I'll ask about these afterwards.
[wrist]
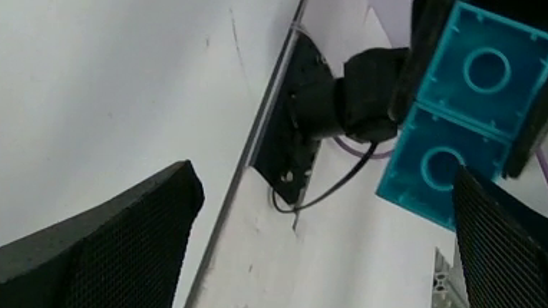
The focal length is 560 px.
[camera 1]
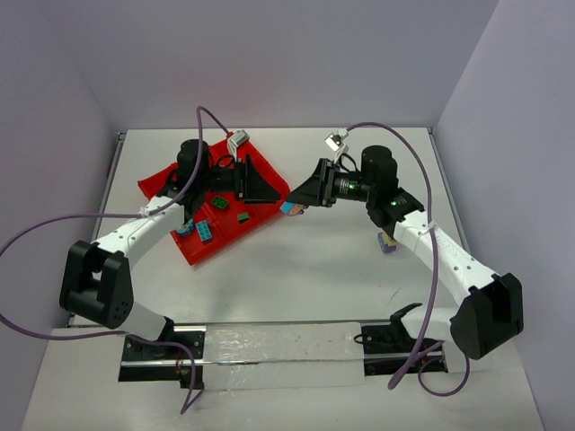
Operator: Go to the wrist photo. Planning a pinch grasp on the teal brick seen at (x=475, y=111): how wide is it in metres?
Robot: 0.030 m
